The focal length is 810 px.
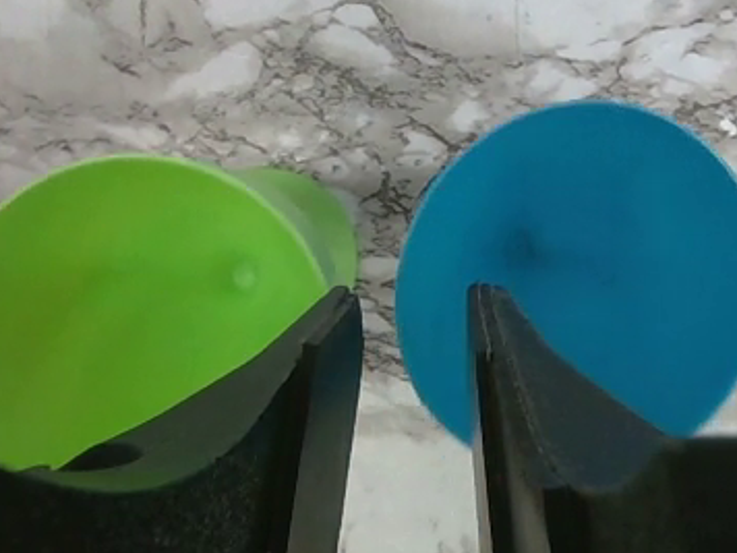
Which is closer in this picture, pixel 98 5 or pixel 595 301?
pixel 595 301

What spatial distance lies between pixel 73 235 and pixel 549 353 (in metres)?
0.14

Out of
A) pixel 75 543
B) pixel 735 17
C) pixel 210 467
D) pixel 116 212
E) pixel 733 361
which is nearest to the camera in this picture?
pixel 75 543

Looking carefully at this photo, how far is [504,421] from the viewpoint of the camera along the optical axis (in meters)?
0.09

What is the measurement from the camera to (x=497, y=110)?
13.01 inches

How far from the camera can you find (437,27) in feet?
1.07

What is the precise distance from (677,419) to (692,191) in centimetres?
5.1

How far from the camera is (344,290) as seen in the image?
0.471 feet

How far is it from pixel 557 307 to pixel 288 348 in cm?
9.3

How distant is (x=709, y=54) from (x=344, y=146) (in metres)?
0.16

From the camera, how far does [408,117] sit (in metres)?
0.33

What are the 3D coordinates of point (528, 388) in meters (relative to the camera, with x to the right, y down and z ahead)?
(0.018, 0.013, 0.093)

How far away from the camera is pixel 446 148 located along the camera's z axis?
33.3 centimetres

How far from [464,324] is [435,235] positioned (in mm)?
21

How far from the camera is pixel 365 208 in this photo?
338 millimetres

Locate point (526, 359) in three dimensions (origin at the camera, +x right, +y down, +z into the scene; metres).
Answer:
(0.020, 0.010, 0.103)

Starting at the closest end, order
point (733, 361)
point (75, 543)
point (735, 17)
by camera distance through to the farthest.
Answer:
point (75, 543), point (733, 361), point (735, 17)

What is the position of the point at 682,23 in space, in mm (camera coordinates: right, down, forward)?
(132, -106, 322)

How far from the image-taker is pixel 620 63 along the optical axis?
325 millimetres

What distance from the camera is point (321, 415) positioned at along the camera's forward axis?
0.353ft

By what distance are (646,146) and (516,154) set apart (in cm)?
2.9

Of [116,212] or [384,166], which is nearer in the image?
[116,212]

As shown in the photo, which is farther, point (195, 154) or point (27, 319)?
point (195, 154)
